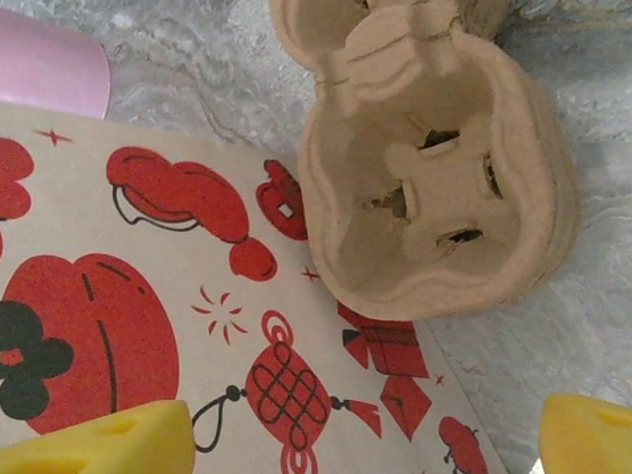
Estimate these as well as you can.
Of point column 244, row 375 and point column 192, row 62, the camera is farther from point column 192, row 62.
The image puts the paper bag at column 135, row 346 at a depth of 0.16m.
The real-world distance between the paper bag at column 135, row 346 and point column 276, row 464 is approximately 0.06m.
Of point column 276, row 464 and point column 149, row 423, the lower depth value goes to point column 149, row 423.
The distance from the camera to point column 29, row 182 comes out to 0.16m.
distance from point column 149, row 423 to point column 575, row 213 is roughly 0.17m
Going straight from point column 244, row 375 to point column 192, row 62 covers 0.30m.
